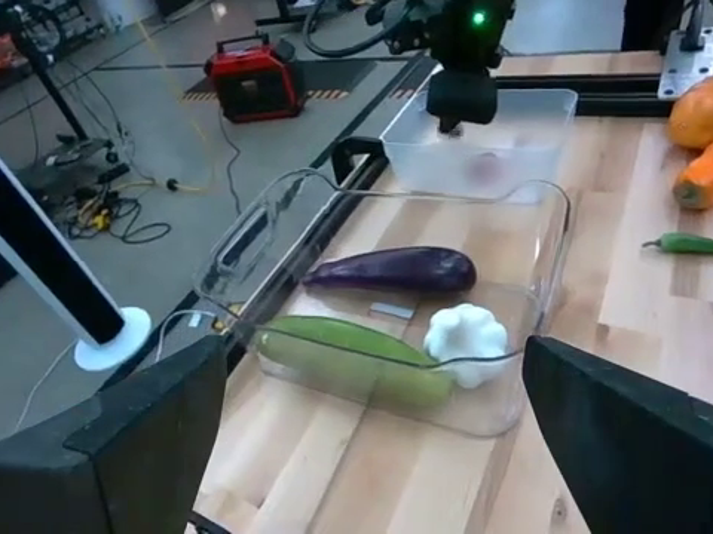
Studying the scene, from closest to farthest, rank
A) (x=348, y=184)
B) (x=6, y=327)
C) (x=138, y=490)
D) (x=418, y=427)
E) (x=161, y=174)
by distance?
(x=138, y=490)
(x=418, y=427)
(x=348, y=184)
(x=6, y=327)
(x=161, y=174)

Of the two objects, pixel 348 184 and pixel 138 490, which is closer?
pixel 138 490

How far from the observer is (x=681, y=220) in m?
0.44

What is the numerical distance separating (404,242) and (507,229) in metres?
0.10

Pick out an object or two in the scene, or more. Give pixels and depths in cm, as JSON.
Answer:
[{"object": "knobbly white garlic", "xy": [467, 340], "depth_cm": 34.4}, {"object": "long green cucumber", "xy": [352, 356], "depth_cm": 35.7}, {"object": "glossy purple eggplant", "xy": [392, 267], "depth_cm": 42.8}]

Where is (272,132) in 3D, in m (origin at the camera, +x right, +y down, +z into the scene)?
(-0.480, -0.765, 2.723)

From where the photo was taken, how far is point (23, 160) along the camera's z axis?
2.97 metres

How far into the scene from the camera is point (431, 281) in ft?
1.35

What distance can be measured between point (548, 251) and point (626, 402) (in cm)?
40.1

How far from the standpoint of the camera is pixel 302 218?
53.1 cm

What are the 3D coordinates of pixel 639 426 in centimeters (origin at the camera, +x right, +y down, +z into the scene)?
(4.2, 2.4, 7.4)

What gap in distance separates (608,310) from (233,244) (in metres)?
0.31

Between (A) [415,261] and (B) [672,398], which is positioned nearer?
(B) [672,398]

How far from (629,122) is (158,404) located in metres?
0.64

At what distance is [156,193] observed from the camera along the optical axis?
2533mm

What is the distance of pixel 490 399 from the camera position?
35.6 cm

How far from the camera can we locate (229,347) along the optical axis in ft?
1.39

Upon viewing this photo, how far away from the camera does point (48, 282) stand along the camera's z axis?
1.40 meters
